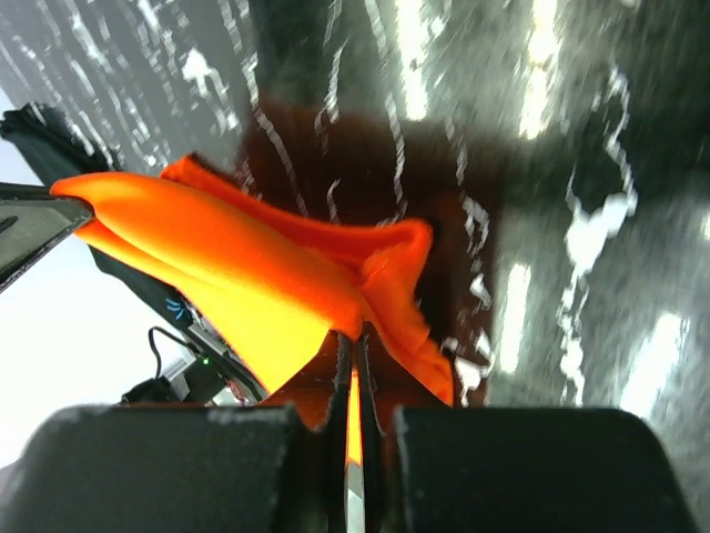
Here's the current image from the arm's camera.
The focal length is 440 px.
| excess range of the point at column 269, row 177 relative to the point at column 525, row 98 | 4.5 inches. |
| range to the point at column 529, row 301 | 6.2 inches. |
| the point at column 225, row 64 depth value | 7.6 inches. |
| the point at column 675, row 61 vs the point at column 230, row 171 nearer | The point at column 675, row 61. |
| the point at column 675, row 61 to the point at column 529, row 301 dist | 3.4 inches. |
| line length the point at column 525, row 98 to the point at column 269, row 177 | 5.8 inches. |
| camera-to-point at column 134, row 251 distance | 9.7 inches. |
